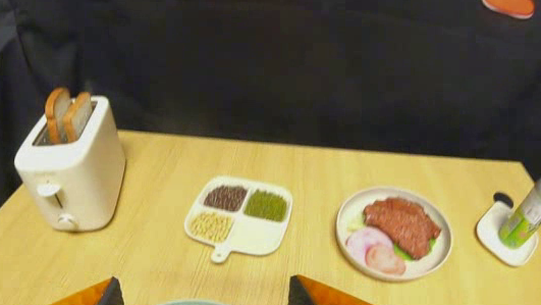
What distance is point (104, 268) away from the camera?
1.455 feet

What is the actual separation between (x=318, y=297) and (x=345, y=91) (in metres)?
0.666

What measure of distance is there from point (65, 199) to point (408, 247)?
543 mm

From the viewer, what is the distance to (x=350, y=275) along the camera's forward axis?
1.528 ft

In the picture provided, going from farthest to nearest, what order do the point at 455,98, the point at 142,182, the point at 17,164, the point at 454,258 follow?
1. the point at 455,98
2. the point at 142,182
3. the point at 454,258
4. the point at 17,164

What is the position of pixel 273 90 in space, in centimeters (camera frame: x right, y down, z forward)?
(1.0, -16.3, 75.9)

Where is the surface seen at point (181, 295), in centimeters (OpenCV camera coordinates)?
(-11.7, 23.4, 42.3)

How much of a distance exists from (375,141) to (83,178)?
655 millimetres

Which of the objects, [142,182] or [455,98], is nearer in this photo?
[142,182]

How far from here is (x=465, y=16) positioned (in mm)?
577

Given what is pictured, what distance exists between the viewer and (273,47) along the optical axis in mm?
691

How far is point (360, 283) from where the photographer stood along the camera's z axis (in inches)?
17.87

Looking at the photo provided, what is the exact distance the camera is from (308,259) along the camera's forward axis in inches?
19.44

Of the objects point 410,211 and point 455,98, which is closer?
point 410,211

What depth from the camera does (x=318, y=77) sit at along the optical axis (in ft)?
2.366

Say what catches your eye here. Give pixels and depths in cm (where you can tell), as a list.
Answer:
- bottle [535,203]
- toaster [70,168]: 41.4 cm
- wooden worktop [465,295]: 41.6 cm
- divided tray [239,216]: 55.2 cm

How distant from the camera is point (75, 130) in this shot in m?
0.460

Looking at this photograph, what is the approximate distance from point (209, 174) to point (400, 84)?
48.0cm
